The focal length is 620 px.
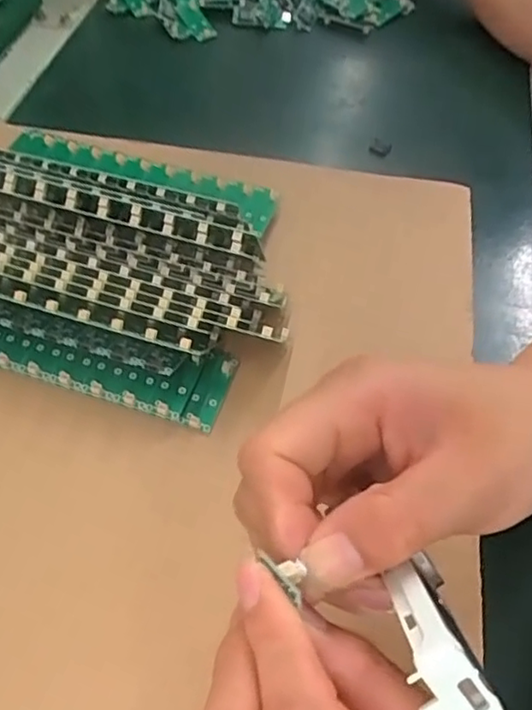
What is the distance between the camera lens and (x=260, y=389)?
13.68 inches

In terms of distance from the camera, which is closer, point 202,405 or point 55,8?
point 202,405

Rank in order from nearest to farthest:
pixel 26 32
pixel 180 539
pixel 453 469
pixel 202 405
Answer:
pixel 453 469 → pixel 180 539 → pixel 202 405 → pixel 26 32

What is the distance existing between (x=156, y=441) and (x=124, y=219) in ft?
0.389

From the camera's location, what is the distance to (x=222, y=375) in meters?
0.346

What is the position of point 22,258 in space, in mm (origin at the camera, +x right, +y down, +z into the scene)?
(-134, -53, 341)

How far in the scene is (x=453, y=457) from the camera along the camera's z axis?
0.169 m

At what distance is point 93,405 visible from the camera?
0.335m

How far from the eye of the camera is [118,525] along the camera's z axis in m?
0.307

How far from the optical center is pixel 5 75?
1.711 feet

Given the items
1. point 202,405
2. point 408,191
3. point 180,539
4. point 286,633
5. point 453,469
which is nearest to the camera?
point 286,633

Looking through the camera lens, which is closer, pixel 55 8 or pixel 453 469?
pixel 453 469

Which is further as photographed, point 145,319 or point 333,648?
point 145,319

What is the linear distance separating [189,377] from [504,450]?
0.651 feet

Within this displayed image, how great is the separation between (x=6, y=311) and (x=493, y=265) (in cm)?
29.9

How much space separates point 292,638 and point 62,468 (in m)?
0.210

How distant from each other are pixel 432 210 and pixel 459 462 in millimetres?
301

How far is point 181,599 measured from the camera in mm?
291

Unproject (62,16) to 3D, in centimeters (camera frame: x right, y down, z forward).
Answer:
(-18.6, -30.7, 57.1)

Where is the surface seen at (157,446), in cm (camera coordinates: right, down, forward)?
(-5.7, 4.8, 32.4)

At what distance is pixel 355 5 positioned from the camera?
23.36 inches

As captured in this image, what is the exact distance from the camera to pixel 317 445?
173mm

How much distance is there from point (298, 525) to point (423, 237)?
0.977 feet
